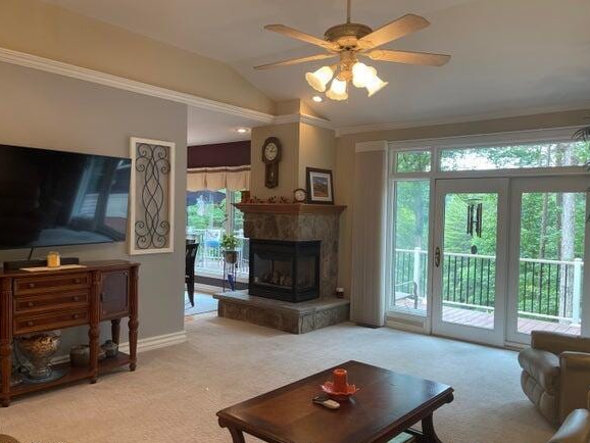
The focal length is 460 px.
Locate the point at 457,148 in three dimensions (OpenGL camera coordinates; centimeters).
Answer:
(192, 86, -550)

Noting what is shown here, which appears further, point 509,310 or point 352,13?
point 509,310

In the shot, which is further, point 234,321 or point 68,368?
point 234,321

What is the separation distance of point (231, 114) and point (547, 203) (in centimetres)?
370

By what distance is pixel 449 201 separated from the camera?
5544mm

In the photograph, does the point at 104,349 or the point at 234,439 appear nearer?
the point at 234,439

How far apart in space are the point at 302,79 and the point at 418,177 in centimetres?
185

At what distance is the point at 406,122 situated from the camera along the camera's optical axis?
5.82 m

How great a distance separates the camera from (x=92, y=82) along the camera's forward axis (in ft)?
14.0

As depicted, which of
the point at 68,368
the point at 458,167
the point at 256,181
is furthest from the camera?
the point at 256,181

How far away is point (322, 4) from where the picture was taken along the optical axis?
13.0ft

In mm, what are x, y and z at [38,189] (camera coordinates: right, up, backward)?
(-2006, 251, -3614)

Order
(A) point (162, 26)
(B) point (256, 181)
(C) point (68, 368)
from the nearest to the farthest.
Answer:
(C) point (68, 368), (A) point (162, 26), (B) point (256, 181)

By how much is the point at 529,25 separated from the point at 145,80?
3569 millimetres

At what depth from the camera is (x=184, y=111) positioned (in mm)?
5044

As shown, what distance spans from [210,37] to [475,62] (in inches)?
104

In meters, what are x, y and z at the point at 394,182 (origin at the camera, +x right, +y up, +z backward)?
(1.29, 0.51, -6.04)

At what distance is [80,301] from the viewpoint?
3686 millimetres

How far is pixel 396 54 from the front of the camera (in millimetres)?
2803

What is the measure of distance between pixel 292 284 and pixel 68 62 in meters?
3.49

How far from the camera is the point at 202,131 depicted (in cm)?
700

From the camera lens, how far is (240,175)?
7904 mm

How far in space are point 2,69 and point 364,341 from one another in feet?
14.3
